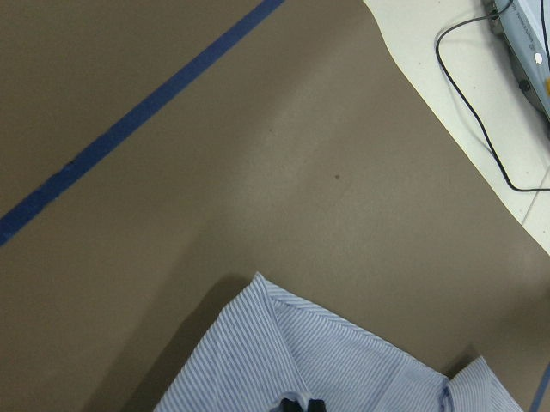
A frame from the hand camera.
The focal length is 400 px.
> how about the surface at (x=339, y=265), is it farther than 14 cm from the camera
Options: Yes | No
Yes
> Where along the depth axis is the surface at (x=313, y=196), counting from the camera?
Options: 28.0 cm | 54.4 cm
28.0 cm
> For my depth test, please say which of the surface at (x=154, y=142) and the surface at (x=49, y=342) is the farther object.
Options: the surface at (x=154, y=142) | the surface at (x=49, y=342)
the surface at (x=154, y=142)
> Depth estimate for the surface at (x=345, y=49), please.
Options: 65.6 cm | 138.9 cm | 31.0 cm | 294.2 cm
31.0 cm
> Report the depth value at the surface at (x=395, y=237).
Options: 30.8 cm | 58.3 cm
30.8 cm
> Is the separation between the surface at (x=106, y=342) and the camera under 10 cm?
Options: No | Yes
No
